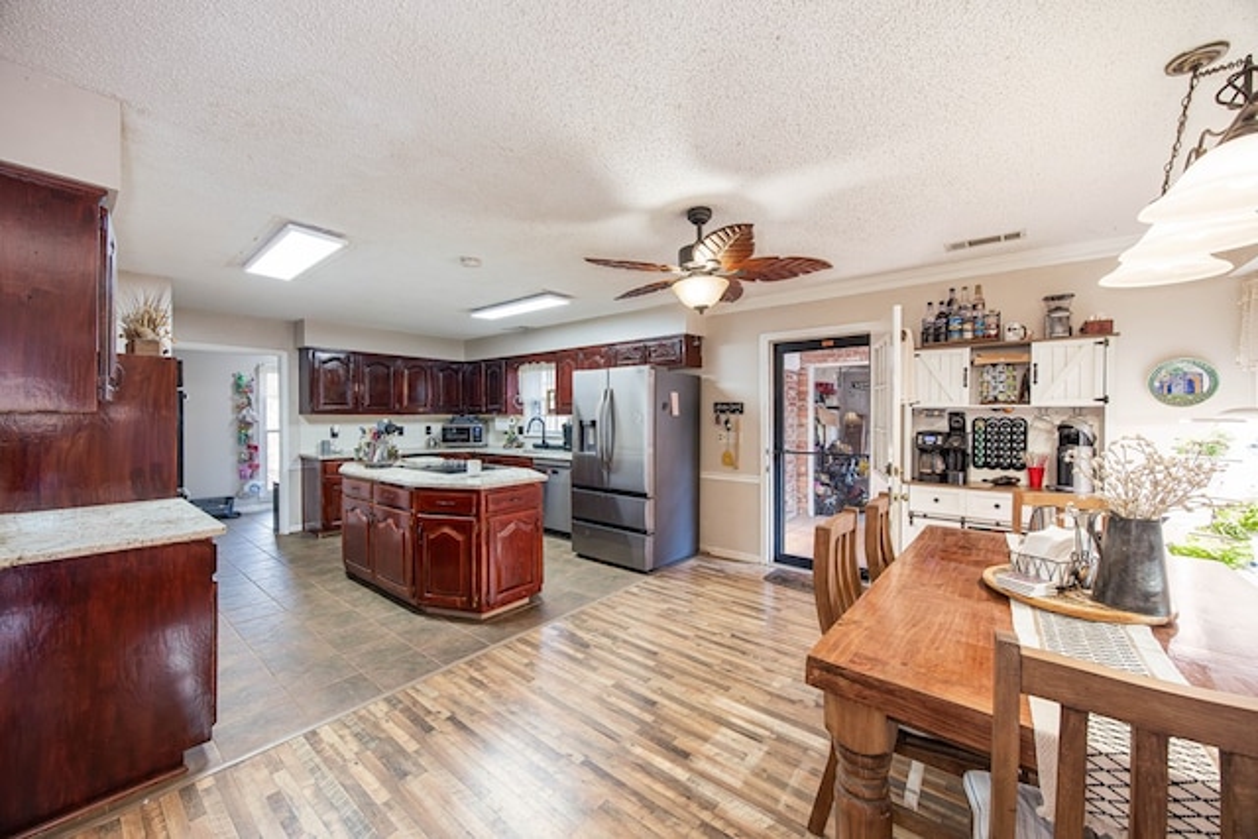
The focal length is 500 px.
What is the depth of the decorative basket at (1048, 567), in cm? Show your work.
Endpoints: (1010, 566), (1087, 569)
Physical size ≈ 23.7 cm
Size in pixels = √((1087 − 1010)² + (569 − 566)²) = 77 px
Depth = focal length × physical size / size in pixels = 500 × 23.7 / 77 = 153.9 cm
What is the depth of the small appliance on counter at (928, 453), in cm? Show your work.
Endpoints: (930, 430), (930, 482)
Physical size ≈ 38.4 cm
Size in pixels = 482 − 430 = 52 px
Depth = focal length × physical size / size in pixels = 500 × 38.4 / 52 = 369.2 cm
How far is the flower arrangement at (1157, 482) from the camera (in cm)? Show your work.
Endpoints: (1090, 464), (1213, 479)
Physical size ≈ 32.2 cm
Size in pixels = √((1213 − 1090)² + (479 − 464)²) = 124 px
Depth = focal length × physical size / size in pixels = 500 × 32.2 / 124 = 129.8 cm
